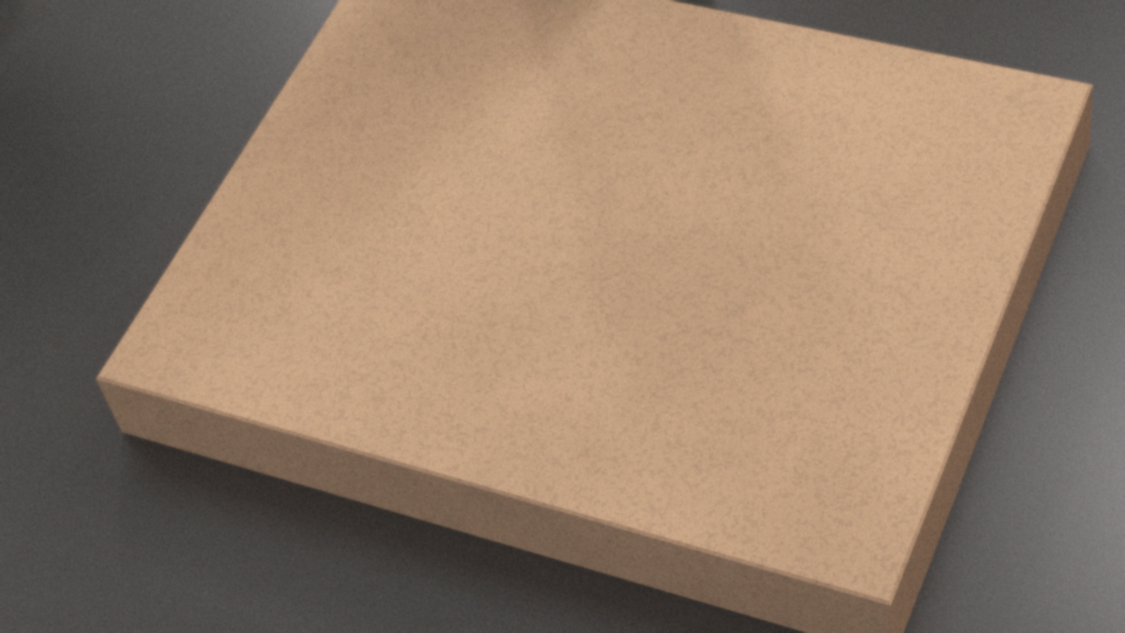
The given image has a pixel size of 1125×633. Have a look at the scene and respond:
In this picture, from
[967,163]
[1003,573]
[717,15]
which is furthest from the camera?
[717,15]

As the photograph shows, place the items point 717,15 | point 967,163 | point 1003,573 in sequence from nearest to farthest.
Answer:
point 1003,573
point 967,163
point 717,15

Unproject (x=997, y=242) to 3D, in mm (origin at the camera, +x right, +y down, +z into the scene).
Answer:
(122, -21, 661)

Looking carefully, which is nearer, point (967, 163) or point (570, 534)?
point (570, 534)

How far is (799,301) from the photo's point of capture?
2.160 feet

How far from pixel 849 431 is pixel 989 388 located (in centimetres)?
4.9

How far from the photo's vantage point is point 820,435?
0.63m

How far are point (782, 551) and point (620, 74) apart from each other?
0.591 ft

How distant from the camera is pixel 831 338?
25.54 inches

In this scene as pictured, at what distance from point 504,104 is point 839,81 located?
0.333ft

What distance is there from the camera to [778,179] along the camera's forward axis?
0.69 metres

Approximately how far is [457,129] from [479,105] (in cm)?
1.1

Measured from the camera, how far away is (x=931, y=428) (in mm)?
626

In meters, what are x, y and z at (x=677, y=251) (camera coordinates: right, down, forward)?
(0.033, -0.018, 0.676)

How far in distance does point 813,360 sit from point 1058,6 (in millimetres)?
178

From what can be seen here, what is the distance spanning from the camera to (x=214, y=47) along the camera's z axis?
2.610 feet

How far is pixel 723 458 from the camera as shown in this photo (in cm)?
62.9

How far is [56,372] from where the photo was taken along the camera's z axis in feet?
2.35

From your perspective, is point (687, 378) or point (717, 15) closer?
point (687, 378)

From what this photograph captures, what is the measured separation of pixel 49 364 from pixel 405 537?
5.30 inches

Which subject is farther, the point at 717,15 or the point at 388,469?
the point at 717,15

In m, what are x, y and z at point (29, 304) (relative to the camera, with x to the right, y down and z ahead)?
(-0.166, -0.004, 0.736)

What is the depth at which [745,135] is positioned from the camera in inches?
27.53
